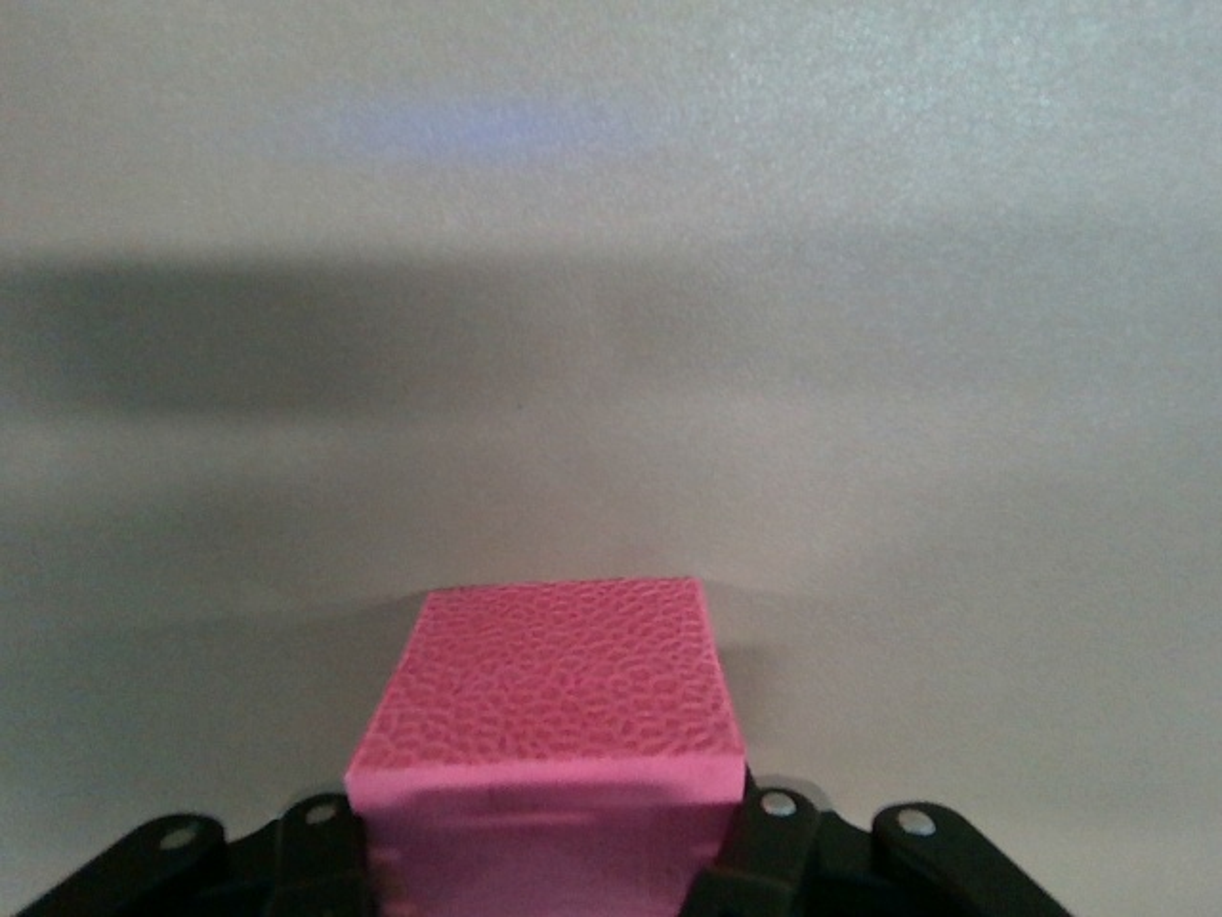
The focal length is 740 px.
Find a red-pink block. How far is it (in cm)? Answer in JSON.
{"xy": [548, 765], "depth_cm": 11.1}
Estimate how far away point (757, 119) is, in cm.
13.2
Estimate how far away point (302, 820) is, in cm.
11.0
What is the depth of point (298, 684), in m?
0.17
